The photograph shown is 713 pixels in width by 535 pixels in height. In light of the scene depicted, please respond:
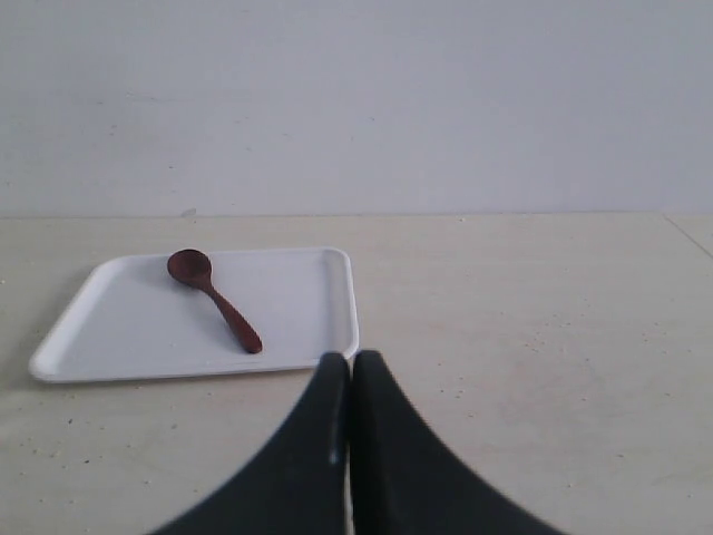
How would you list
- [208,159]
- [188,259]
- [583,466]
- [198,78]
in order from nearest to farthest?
[583,466]
[188,259]
[198,78]
[208,159]

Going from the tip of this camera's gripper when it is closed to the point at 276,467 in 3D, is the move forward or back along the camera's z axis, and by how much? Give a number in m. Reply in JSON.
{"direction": "back", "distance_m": 0.047}

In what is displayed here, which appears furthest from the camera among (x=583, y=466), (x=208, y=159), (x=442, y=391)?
(x=208, y=159)

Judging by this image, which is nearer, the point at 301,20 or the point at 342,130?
the point at 301,20

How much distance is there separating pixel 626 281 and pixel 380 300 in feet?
0.81

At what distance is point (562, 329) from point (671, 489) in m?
0.16

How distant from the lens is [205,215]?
2.299 feet

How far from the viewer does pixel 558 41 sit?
0.59 metres

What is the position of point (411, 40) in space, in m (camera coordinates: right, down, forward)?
(0.062, -0.221, 0.597)

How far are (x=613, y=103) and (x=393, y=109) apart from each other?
248 mm

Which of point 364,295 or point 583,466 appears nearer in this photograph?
point 583,466

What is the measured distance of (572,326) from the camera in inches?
19.07

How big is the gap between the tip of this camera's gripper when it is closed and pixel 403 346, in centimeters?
34.8

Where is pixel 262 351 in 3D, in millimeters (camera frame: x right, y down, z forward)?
(-76, 89, 456)

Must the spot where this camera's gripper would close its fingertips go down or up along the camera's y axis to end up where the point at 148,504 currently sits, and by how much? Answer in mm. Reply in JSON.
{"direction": "down", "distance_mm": 124}

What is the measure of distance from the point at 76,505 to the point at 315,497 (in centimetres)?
33.7

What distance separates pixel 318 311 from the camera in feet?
1.67

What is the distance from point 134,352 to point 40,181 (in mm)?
346

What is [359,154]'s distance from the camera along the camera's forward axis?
2.169 feet

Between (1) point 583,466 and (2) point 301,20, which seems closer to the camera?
(1) point 583,466

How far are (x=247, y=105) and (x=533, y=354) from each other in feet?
1.34

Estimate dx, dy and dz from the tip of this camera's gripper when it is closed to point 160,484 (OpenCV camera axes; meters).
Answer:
(-0.120, 0.118, 0.226)

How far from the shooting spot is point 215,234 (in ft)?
2.15

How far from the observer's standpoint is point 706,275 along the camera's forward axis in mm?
556

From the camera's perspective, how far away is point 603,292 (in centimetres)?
53.1

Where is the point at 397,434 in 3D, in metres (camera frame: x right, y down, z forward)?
(0.006, 0.029, 0.083)

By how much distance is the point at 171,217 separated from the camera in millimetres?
699
